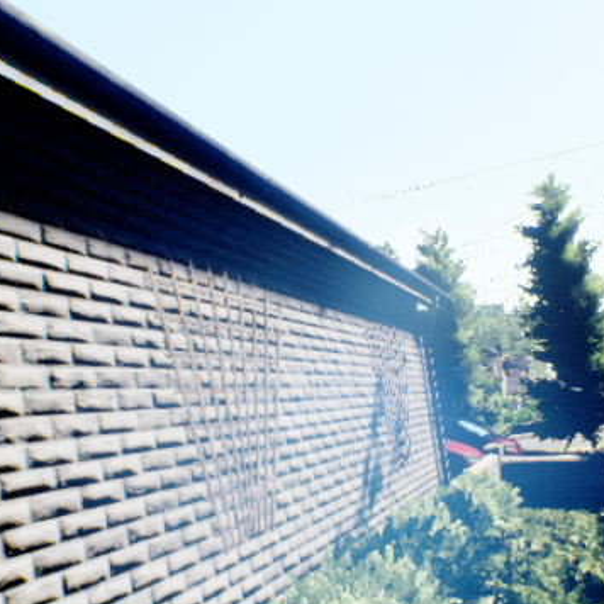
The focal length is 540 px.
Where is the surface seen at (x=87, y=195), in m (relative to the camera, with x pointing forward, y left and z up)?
(3.23, 1.12, 0.56)

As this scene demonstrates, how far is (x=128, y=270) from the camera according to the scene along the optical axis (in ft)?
11.0

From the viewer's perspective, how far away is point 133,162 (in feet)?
11.8

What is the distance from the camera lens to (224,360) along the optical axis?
12.9 feet

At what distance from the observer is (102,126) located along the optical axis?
3.22 m

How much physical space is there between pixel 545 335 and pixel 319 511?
788 inches

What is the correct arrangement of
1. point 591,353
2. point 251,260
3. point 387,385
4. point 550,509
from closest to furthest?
point 251,260 → point 387,385 → point 550,509 → point 591,353

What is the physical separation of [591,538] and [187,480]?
25.7ft

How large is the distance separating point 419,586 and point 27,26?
392cm

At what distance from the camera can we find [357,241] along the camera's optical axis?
18.4ft

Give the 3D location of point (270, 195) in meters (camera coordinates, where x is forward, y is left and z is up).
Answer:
(4.24, 0.20, 0.78)

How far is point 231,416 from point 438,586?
236 centimetres

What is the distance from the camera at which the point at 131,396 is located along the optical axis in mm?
3158

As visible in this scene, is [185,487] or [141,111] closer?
[141,111]

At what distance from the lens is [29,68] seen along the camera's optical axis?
8.88 feet

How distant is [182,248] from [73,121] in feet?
3.22

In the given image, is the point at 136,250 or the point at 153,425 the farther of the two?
the point at 136,250

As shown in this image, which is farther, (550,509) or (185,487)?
(550,509)

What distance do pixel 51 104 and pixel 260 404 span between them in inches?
91.1

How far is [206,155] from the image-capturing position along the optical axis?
141 inches

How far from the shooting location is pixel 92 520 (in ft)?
9.09

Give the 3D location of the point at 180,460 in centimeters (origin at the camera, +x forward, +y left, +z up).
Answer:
(336, 70, -96)

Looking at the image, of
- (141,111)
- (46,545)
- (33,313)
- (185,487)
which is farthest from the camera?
(185,487)
